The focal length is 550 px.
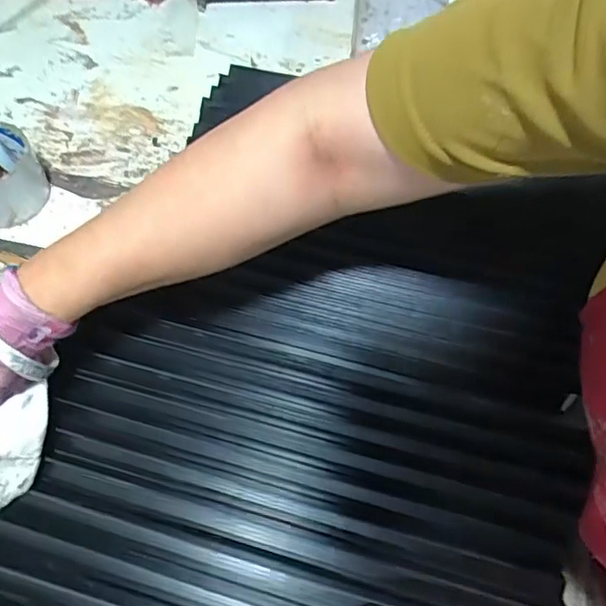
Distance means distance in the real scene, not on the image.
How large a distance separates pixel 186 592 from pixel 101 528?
64mm

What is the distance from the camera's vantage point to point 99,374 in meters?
0.376

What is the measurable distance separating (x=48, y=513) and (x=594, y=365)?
0.314 m

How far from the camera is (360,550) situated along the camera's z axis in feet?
1.057

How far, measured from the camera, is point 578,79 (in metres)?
0.205

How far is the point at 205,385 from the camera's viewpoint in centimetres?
37.6

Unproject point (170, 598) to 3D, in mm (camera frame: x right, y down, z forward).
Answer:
(-75, 168, 307)

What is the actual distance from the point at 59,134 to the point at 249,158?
386 mm

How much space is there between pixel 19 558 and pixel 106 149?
41.1cm

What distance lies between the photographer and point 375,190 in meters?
0.305

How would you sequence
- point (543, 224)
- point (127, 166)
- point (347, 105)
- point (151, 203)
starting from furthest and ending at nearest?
point (127, 166)
point (543, 224)
point (151, 203)
point (347, 105)

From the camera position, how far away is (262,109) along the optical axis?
305mm

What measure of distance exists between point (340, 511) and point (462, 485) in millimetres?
78

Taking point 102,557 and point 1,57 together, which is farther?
point 1,57

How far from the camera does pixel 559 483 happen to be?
341 millimetres

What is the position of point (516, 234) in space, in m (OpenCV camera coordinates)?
(0.168, -0.054, 0.440)

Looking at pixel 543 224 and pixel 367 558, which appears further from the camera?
pixel 543 224

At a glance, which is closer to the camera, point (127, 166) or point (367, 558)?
point (367, 558)

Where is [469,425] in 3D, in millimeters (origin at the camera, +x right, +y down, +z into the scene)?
(110, 81, 364)

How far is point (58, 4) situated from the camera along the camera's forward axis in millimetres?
712

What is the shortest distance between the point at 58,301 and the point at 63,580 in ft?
0.525

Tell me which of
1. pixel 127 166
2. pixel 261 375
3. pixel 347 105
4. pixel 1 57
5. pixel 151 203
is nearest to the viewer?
pixel 347 105

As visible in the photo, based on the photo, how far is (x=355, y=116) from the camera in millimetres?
277
